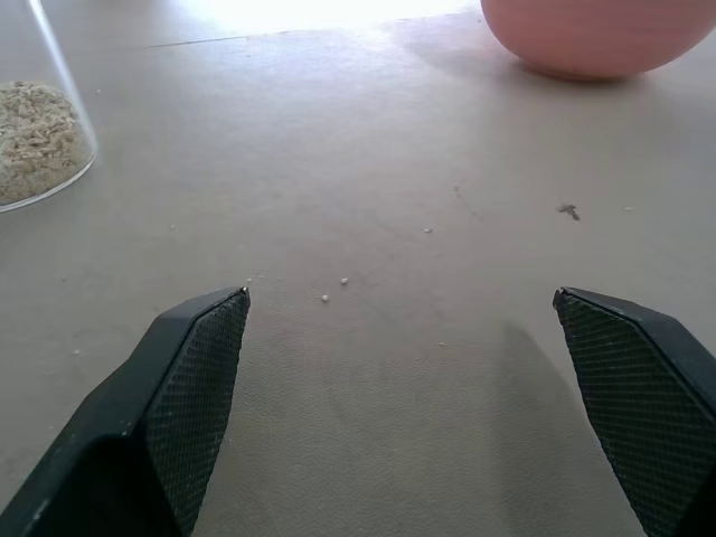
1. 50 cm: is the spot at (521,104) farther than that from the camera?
nope
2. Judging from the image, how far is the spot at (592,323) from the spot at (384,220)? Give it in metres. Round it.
0.07 m
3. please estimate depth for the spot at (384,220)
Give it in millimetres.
143 mm
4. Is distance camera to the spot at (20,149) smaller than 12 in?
yep
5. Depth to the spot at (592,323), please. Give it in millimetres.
89 mm
